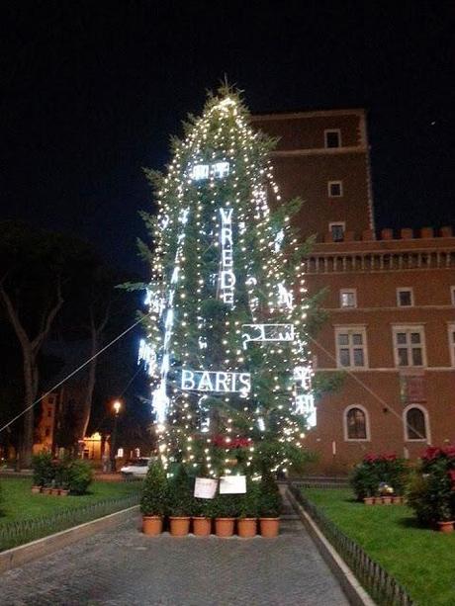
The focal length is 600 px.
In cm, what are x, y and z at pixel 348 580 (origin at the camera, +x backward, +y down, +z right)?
(-769, 358, 156)

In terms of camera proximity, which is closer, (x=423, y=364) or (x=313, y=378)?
(x=313, y=378)

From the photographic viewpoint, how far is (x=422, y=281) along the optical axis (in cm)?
3522

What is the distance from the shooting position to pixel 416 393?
3403 centimetres

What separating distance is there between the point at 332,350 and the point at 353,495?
1586 cm

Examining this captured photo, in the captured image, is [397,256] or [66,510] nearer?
[66,510]

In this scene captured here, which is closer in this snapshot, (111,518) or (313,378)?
(111,518)

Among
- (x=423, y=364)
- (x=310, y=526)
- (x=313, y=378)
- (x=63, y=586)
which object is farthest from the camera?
(x=423, y=364)

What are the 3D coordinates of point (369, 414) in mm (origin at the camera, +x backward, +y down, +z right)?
(-34156, 6394, 8120)

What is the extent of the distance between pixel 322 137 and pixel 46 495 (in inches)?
1176

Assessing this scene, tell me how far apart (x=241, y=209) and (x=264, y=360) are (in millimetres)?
4064

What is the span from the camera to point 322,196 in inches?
1553

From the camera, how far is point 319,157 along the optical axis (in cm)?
3966

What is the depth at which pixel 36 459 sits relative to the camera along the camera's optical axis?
64.7 ft

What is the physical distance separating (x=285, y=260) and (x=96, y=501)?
8935mm

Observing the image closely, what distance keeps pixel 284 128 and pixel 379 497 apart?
2891 centimetres

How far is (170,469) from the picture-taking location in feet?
44.2

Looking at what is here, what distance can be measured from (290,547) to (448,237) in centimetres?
2791

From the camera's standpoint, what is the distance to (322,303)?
1395 inches

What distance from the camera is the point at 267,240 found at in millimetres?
15977

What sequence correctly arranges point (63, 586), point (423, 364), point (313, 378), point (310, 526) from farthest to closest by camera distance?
point (423, 364), point (313, 378), point (310, 526), point (63, 586)

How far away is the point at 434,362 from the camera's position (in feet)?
113

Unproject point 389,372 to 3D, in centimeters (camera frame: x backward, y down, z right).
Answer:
(-3466, 402, 939)
